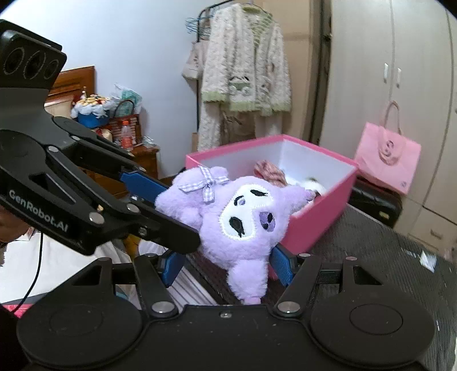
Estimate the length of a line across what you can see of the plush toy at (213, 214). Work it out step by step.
Real size ~ 8.6 cm
Edge pixels: (166, 190), (274, 245)
Apparent size = sqrt((274 - 166)**2 + (245 - 190)**2) = 121 px
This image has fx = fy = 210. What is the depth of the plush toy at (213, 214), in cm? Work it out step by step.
Distance = focal length * real size / apparent size = 210 * 8.6 / 121 = 14.9 cm
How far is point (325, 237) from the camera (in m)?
0.350
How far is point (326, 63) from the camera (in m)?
1.039
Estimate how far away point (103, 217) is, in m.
0.086
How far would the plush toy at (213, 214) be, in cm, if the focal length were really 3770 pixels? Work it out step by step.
Distance = focal length * real size / apparent size = 3770 * 8.6 / 121 = 268.0 cm
